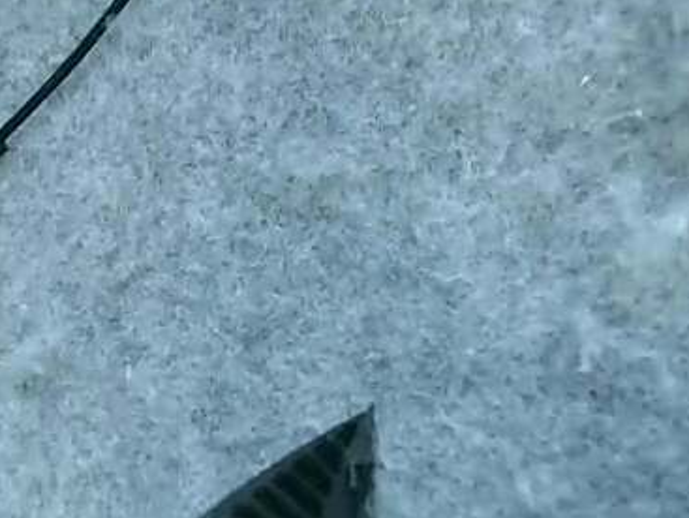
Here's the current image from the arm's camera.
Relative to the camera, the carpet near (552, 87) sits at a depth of 14 centimetres.
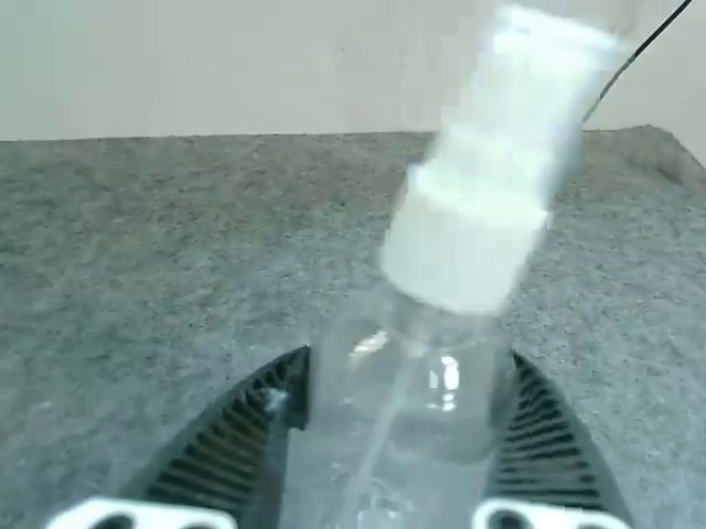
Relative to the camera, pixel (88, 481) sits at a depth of 15 centimetres.
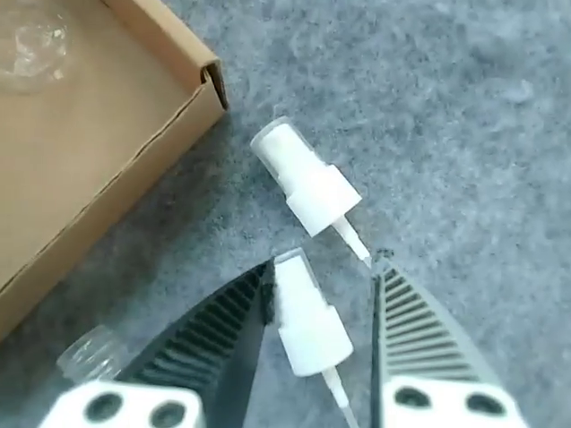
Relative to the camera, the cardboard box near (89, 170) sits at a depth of 16 centimetres.
